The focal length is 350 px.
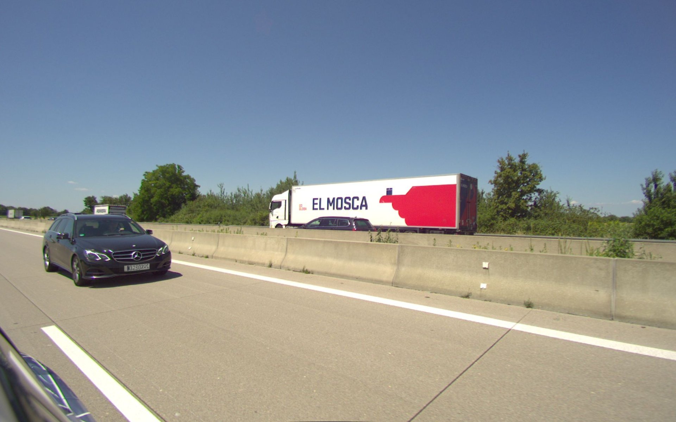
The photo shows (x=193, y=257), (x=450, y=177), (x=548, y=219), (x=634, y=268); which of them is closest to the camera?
(x=634, y=268)

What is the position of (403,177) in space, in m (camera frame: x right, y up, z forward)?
(4.22, 1.88, 21.02)

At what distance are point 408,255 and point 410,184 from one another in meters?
14.2

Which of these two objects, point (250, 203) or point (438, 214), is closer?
point (438, 214)

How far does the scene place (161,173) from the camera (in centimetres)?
7376

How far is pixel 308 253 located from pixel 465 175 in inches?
497

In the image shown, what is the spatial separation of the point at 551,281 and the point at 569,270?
1.01ft

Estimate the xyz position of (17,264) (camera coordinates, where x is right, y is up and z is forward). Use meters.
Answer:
(-9.71, -1.66, 10.82)

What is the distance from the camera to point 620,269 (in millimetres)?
4917

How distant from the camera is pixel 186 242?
521 inches

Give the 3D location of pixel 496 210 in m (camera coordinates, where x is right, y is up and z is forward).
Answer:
(8.16, -0.04, 17.46)

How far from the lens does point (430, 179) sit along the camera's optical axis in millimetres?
19883

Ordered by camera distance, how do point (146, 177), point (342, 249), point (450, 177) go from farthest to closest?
point (146, 177) > point (450, 177) > point (342, 249)

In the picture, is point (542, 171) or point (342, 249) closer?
point (342, 249)

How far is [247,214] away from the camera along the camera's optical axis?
5673 centimetres

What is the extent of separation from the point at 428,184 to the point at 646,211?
651 inches

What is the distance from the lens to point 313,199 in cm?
2603

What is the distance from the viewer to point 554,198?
30.2 m

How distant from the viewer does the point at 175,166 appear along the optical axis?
75.1 metres

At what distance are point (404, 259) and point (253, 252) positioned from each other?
5.02 metres

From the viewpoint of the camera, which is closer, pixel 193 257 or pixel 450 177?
pixel 193 257

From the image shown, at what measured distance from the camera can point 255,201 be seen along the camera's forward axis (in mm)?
61200

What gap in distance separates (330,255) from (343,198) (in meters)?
15.8
